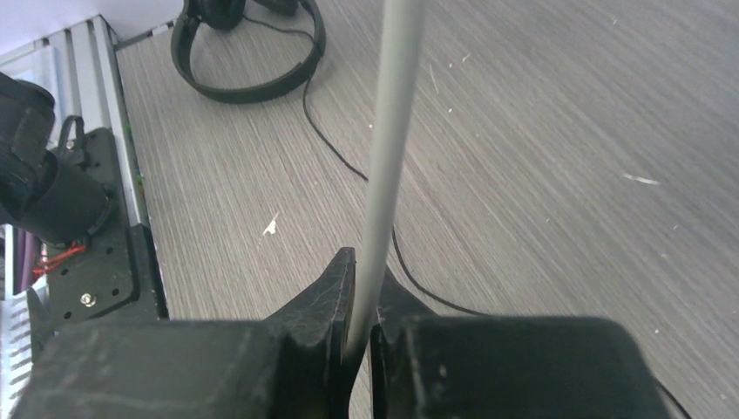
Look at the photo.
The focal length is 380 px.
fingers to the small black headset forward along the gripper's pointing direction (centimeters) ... 24.2
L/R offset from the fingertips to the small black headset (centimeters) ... left by 10.3
